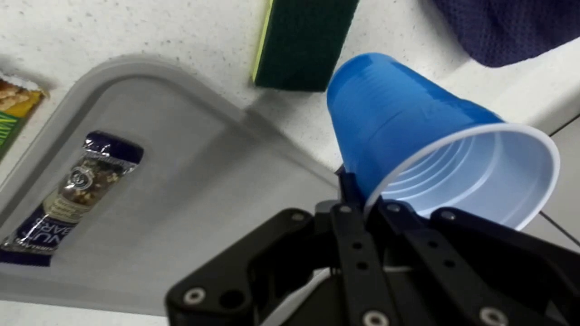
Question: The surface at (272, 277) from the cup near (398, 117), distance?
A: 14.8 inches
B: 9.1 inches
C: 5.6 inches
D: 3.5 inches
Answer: D: 3.5 inches

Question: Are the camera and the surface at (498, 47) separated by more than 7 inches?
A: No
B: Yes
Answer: B: Yes

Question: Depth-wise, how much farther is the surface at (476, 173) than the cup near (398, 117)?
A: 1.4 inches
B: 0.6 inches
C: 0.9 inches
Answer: A: 1.4 inches

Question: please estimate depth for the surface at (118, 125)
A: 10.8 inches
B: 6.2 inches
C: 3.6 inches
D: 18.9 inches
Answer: A: 10.8 inches

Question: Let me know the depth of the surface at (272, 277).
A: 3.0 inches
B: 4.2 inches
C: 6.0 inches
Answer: B: 4.2 inches

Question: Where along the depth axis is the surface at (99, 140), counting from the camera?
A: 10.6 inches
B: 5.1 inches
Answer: A: 10.6 inches

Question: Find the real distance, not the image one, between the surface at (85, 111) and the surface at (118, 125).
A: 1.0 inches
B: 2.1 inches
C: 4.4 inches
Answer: A: 1.0 inches

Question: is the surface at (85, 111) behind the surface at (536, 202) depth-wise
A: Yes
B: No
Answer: A: Yes

